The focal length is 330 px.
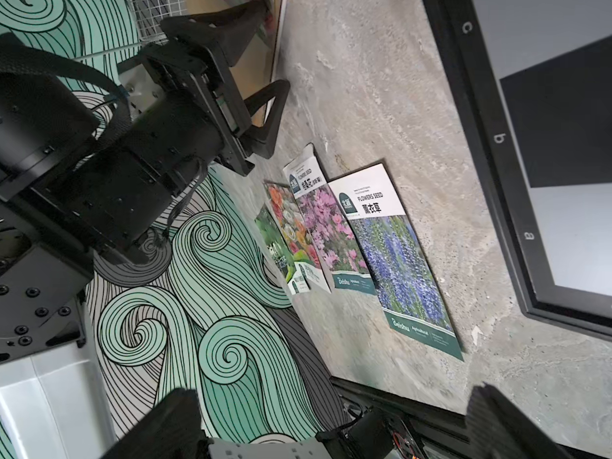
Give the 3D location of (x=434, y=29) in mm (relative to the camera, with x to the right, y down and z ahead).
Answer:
(50, -73, 123)

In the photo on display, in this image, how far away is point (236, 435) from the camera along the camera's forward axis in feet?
2.540

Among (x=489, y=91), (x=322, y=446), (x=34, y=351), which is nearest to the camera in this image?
(x=489, y=91)

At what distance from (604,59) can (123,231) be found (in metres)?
0.255

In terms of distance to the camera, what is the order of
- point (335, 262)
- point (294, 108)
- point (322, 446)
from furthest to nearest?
point (322, 446) > point (335, 262) > point (294, 108)

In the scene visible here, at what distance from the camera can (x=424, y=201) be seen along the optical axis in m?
0.230

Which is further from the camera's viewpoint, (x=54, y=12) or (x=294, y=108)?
(x=54, y=12)

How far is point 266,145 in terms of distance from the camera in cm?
31.7

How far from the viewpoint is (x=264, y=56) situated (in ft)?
1.040

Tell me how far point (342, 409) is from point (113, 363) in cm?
53.0

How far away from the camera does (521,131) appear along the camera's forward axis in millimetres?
113

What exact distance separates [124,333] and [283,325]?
14.50 inches

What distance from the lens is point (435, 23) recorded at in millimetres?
122

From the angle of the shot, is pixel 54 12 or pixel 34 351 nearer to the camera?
pixel 34 351

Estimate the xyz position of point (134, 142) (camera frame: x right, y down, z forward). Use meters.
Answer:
(-0.118, -0.057, 0.235)

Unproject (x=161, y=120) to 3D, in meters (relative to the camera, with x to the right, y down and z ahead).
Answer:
(-0.105, -0.075, 0.246)

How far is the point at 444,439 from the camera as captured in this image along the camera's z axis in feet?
1.283

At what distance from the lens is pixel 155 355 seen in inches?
31.01

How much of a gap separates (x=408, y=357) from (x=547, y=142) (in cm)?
31.6

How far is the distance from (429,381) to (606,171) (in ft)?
1.034

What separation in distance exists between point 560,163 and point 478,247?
0.361ft

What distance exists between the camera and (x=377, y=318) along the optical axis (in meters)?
0.403

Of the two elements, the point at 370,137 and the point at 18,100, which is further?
the point at 370,137
